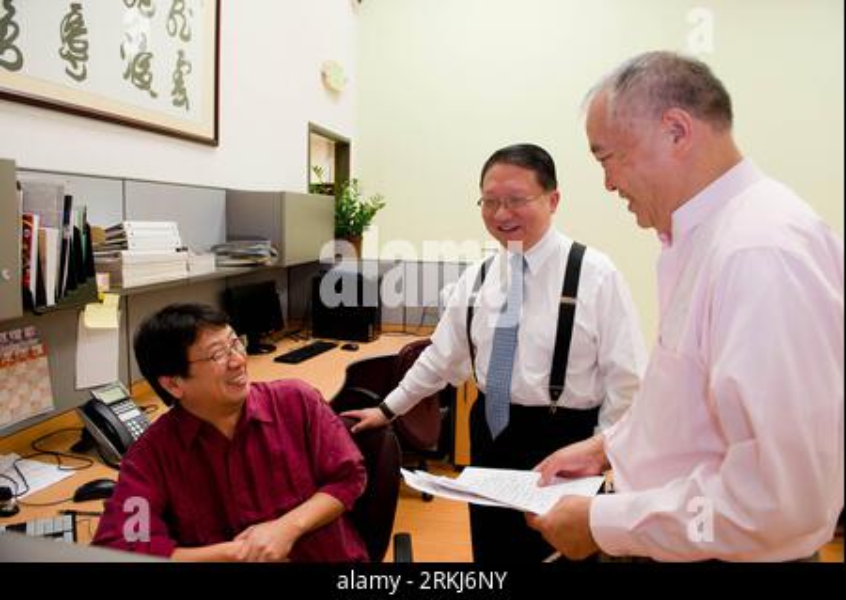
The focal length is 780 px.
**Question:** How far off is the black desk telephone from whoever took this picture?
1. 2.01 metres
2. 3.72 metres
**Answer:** 1.

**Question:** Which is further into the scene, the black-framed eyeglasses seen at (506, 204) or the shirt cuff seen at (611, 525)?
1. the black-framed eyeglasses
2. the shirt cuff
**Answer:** 1.

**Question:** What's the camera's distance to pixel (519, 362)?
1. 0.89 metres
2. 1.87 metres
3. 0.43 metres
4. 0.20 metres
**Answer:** 2.

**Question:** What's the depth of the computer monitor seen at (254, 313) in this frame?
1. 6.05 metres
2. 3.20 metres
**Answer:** 2.

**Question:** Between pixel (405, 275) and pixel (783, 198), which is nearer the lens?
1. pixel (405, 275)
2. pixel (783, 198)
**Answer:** 2.

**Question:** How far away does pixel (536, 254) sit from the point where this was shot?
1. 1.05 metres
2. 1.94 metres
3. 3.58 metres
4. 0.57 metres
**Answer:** 2.

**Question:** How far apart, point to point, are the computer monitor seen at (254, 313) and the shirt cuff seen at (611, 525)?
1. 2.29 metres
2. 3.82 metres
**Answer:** 1.

